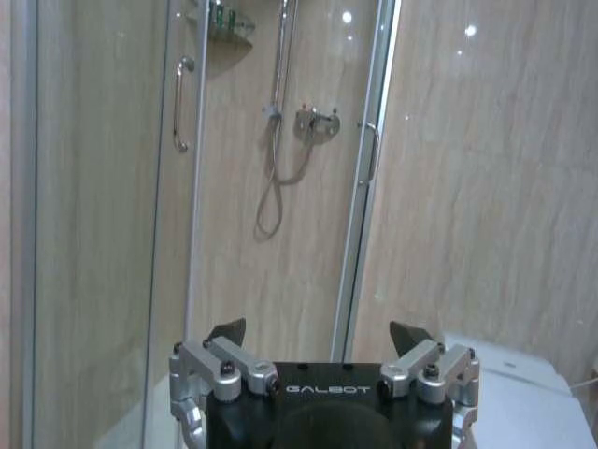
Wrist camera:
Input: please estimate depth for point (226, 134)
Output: Point (226, 134) lies at roughly 1.503m from the camera.
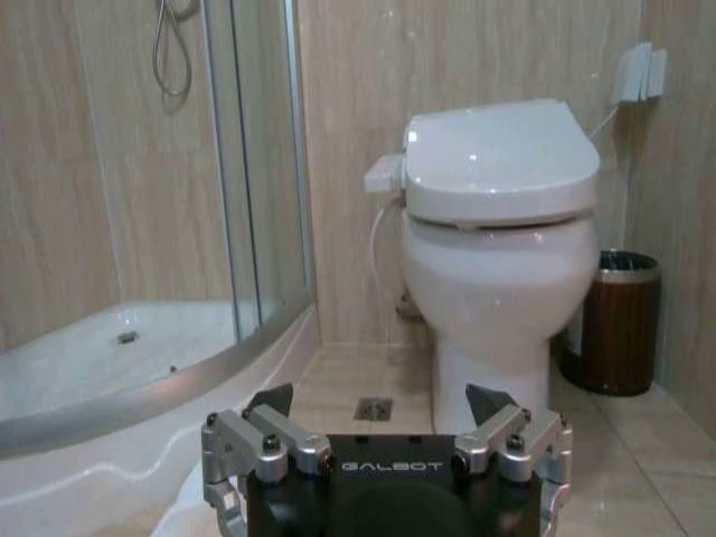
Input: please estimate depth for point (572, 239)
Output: Point (572, 239) lies at roughly 0.556m from the camera.
